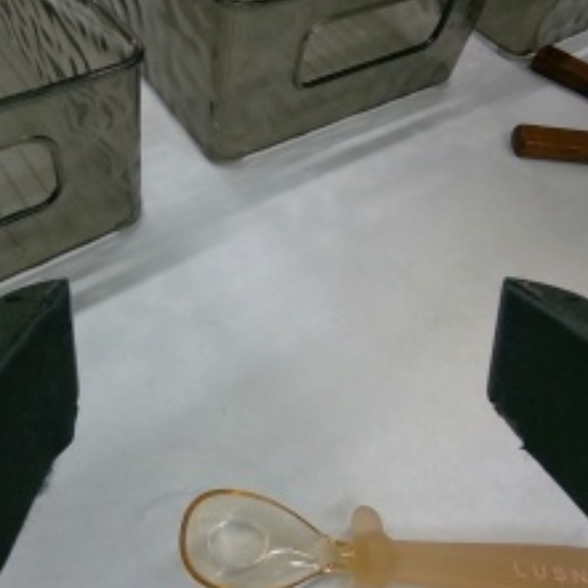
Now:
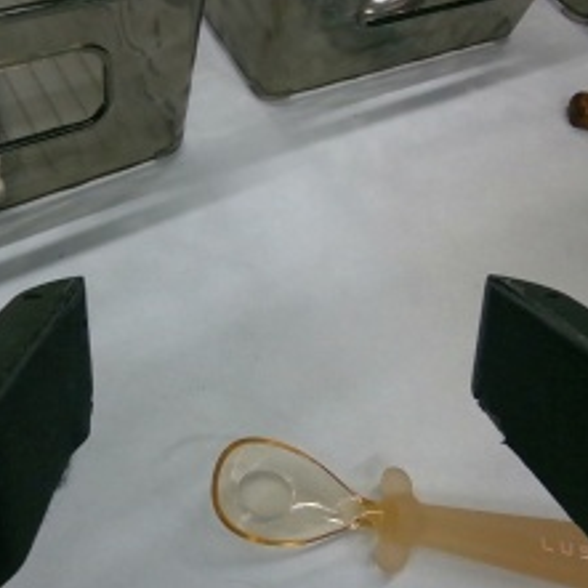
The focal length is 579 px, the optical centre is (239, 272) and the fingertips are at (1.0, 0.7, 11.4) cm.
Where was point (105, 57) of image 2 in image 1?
[51, 145]
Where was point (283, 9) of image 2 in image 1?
[221, 81]
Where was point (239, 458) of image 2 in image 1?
[207, 510]
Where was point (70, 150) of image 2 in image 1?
[34, 230]
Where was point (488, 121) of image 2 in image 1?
[434, 160]
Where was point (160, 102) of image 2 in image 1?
[118, 176]
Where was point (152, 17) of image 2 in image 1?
[96, 104]
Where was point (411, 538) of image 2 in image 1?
[384, 577]
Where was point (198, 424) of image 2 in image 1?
[169, 481]
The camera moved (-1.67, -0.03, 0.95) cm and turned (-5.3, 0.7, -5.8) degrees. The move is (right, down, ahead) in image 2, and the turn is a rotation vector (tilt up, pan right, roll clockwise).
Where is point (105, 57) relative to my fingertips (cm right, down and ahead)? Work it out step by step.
In image 1: (51, 145)
Lens distortion: small
Without the rotation = (51, 145) rotated by (5.3, -0.7, 5.8) degrees = (55, 67)
Shift in x = 55 − 105 = -50 px
Pixels from centre = 55 − 239 = -184 px
Depth = (focal length × move right − pixels from centre × move ahead) / shift = (579 × (-1.67) − (-184) × 0.95) / (-50) = (-966.93 − (-174.8)) / (-50) = -792.13 / (-50) = 15.8 cm
Right of the camera = (x − centre x) × depth / focal length = (105 − 239) × 15.8 / 579 = -3.7 cm
Down from the camera = (y − centre y) × depth / focal length = (57 − 272) × 15.8 / 579 = -5.9 cm
Offset = (right, down, depth) − fingertips = (-3.7, -5.9, 15.8) − (1.0, 0.7, 11.4) = (-4.7, -6.6, 4.4) cm
Is that point where the fingertips would close? no
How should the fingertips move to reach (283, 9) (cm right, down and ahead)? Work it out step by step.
In image 1: (221, 81)
Lens distortion: small
Without the rotation = (221, 81) rotated by (5.3, -0.7, 5.8) degrees = (236, 18)
Shift in x = 236 − 283 = -47 px
Pixels from centre = 236 − 239 = -3 px
Depth = (focal length × move right − pixels from centre × move ahead) / shift = (579 × (-1.67) − (-3) × 0.95) / (-47) = (-966.93 − (-2.85)) / (-47) = -964.08 / (-47) = 20.5 cm
Right of the camera = (x − centre x) × depth / focal length = (283 − 239) × 20.5 / 579 = 1.6 cm
Down from the camera = (y − centre y) × depth / focal length = (9 − 272) × 20.5 / 579 = -9.3 cm
Offset = (right, down, depth) − fingertips = (1.6, -9.3, 20.5) − (1.0, 0.7, 11.4) = (0.6, -10.0, 9.1) cm
Is that point where the fingertips would close? no
